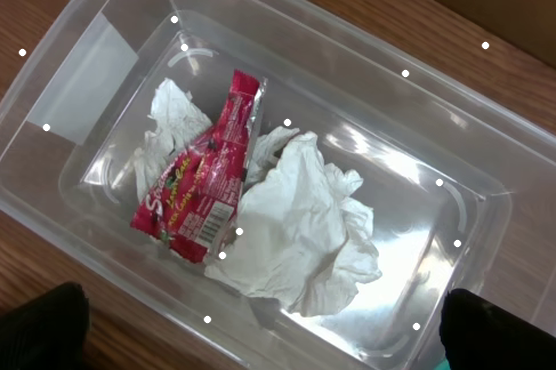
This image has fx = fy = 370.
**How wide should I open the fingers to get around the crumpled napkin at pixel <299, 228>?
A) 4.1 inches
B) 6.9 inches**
A

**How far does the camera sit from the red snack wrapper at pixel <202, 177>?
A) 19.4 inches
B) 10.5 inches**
B

